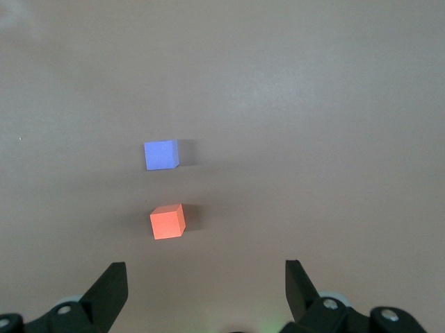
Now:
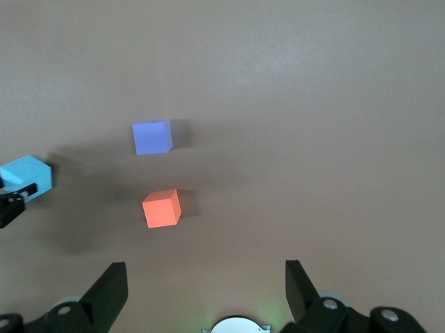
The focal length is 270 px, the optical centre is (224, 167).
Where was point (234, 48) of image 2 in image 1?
[236, 78]
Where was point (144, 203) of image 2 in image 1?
[151, 215]
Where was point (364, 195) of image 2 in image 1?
[357, 210]
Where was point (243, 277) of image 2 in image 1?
[243, 291]
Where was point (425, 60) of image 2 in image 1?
[403, 88]
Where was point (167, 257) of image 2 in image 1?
[171, 270]
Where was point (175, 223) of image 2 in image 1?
[180, 234]
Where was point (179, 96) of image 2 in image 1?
[186, 119]
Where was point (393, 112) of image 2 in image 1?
[379, 133]
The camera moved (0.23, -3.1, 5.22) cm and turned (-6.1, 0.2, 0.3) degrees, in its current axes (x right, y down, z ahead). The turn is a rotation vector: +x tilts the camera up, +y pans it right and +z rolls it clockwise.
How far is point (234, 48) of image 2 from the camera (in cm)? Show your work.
Same point in image 1: (236, 78)
Lens distortion: small
Without the rotation = (236, 78) rotated by (6.1, -0.2, -0.3) degrees = (235, 45)
Parallax in y = 45 − 48 = -3 px, too small to triangulate
Depth by eye ≈ 52.7 cm
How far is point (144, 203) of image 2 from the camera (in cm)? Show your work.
Same point in image 1: (151, 215)
Lens distortion: small
Without the rotation = (151, 215) rotated by (6.1, -0.2, -0.3) degrees = (151, 186)
Parallax in y = 186 − 203 = -17 px
Pixels from centre = 186 − 167 = 19 px
Depth = (focal length × move down − pixels from centre × move ahead) / parallax = (270 × (-3.1) − 19 × 5.22) / (-17) = (-837 − 99.18) / (-17) = -936.18 / (-17) = 55.1 cm
